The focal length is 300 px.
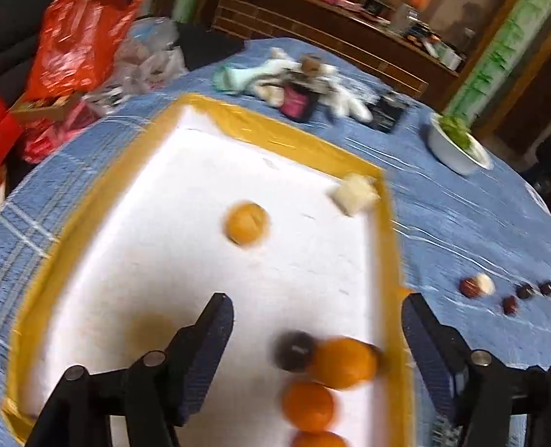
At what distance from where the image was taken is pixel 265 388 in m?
0.175

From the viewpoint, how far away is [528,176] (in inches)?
95.92

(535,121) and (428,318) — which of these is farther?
(535,121)

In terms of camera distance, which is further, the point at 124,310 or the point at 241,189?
the point at 241,189

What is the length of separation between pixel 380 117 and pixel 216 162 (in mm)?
314

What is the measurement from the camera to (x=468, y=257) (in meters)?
0.330

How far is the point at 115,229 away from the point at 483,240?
1.513 feet

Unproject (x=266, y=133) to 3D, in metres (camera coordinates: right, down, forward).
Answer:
(-0.011, -0.095, 0.307)

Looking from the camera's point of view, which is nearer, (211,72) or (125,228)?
(125,228)

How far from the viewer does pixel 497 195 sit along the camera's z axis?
497 millimetres

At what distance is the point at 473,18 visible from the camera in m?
0.893

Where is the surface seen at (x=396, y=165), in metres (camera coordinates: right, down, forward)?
(0.175, -0.086, 0.409)

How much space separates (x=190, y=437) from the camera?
0.461ft

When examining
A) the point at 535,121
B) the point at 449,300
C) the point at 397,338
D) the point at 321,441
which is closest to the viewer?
the point at 321,441

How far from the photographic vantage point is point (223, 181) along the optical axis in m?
0.279

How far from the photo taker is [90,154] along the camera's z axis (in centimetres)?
23.0

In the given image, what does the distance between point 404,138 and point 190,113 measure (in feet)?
1.232

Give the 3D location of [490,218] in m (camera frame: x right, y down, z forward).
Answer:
(0.371, -0.008, 0.424)

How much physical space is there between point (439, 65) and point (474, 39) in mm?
274

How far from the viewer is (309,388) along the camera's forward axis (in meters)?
0.160

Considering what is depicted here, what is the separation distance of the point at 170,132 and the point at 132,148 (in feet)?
0.248

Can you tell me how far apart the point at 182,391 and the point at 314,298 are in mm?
173

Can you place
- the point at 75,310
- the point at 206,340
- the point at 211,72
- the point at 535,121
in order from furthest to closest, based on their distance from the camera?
the point at 535,121
the point at 211,72
the point at 75,310
the point at 206,340
